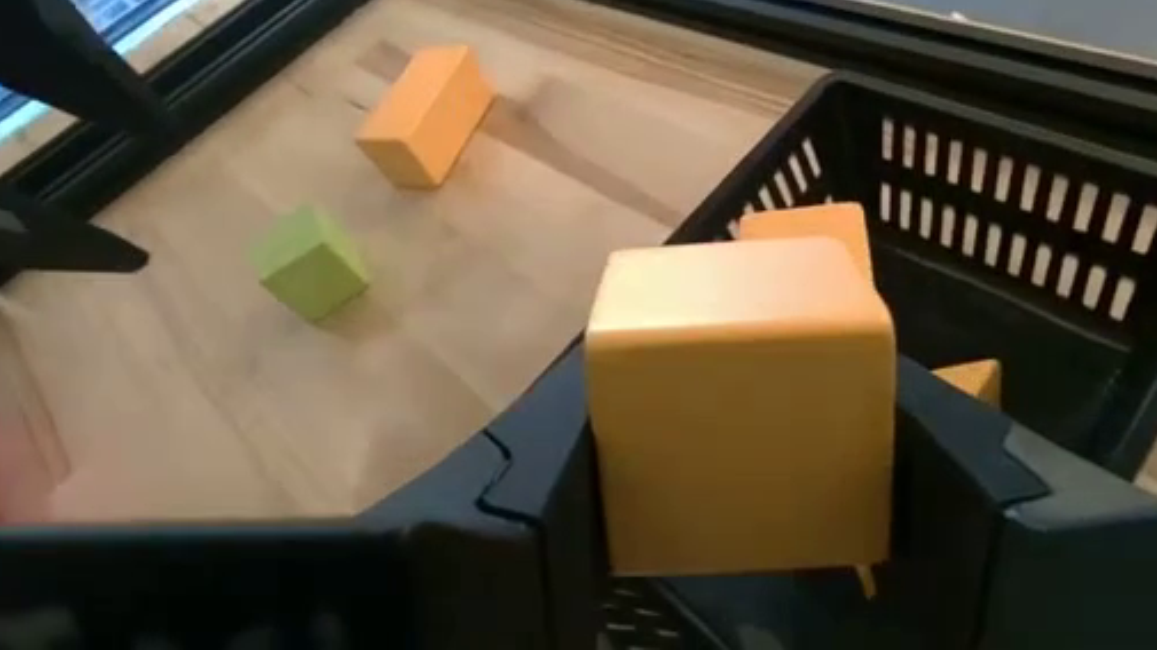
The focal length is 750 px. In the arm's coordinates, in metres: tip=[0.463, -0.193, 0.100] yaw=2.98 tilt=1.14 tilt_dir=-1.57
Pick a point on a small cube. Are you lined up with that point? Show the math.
Small cube: at (738, 342)
Spot straight below the gripper: (730, 367)
Gap right in the picture: about 0.008 m
Gap up in the picture: about -0.017 m (as if seen from straight overhead; perspective puts the point's pixel above the landing spot)
Picture right, in the arm's axes = (cos(yaw), sin(yaw)) = (cos(2.98), sin(2.98)) = (-0.987, 0.161)
Picture up, in the arm's axes = (-sin(yaw), cos(yaw)) = (-0.161, -0.987)
Move = gap right * picture right + gap up * picture up = 0.008 * (-0.987, 0.161) + (-0.017) * (-0.161, -0.987) = (-0.005, 0.018) m
New position = tip + move = (0.463, -0.193) + (-0.005, 0.018) = (0.458, -0.175) m
Distance to move = sqrt((-0.005)^2 + 0.018^2) = 0.019 m
Lined up (within 0.02 m)? 0.019 < 0.02, so yes
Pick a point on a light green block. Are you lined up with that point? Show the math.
Light green block: at (305, 257)
Spot straight below the gripper: (730, 367)
Gap right in the picture: about -0.177 m
Gap up in the picture: about 0.126 m
Picture right, in the arm's axes = (cos(yaw), sin(yaw)) = (cos(2.98), sin(2.98)) = (-0.987, 0.161)
Picture up, in the arm's axes = (-sin(yaw), cos(yaw)) = (-0.161, -0.987)
Move = gap right * picture right + gap up * picture up = -0.177 * (-0.987, 0.161) + 0.126 * (-0.161, -0.987) = (0.154, -0.153) m
New position = tip + move = (0.463, -0.193) + (0.154, -0.153) = (0.617, -0.346) m
Distance to move = sqrt(0.154^2 + (-0.153)^2) = 0.217 m
Lined up (within 0.02 m)? 0.217 >= 0.02, so no
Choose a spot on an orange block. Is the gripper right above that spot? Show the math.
Orange block: at (422, 122)
Spot straight below the gripper: (730, 367)
Gap right in the picture: about -0.142 m
Gap up in the picture: about 0.195 m
Picture right, in the arm's axes = (cos(yaw), sin(yaw)) = (cos(2.98), sin(2.98)) = (-0.987, 0.161)
Picture up, in the arm's axes = (-sin(yaw), cos(yaw)) = (-0.161, -0.987)
Move = gap right * picture right + gap up * picture up = -0.142 * (-0.987, 0.161) + 0.195 * (-0.161, -0.987) = (0.109, -0.215) m
New position = tip + move = (0.463, -0.193) + (0.109, -0.215) = (0.572, -0.408) m
Distance to move = sqrt(0.109^2 + (-0.215)^2) = 0.241 m
Lined up (within 0.02 m)? 0.241 >= 0.02, so no
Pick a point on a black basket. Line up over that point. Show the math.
Black basket: at (1064, 252)
Spot straight below the gripper: (730, 367)
Gap right in the picture: about 0.074 m
Gap up in the picture: about 0.072 m
Picture right, in the arm's axes = (cos(yaw), sin(yaw)) = (cos(2.98), sin(2.98)) = (-0.987, 0.161)
Picture up, in the arm's axes = (-sin(yaw), cos(yaw)) = (-0.161, -0.987)
Move = gap right * picture right + gap up * picture up = 0.074 * (-0.987, 0.161) + 0.072 * (-0.161, -0.987) = (-0.085, -0.059) m
New position = tip + move = (0.463, -0.193) + (-0.085, -0.059) = (0.378, -0.252) m
Distance to move = sqrt((-0.085)^2 + (-0.059)^2) = 0.103 m
Lined up already (within 0.02 m)? 0.103 >= 0.02, so no
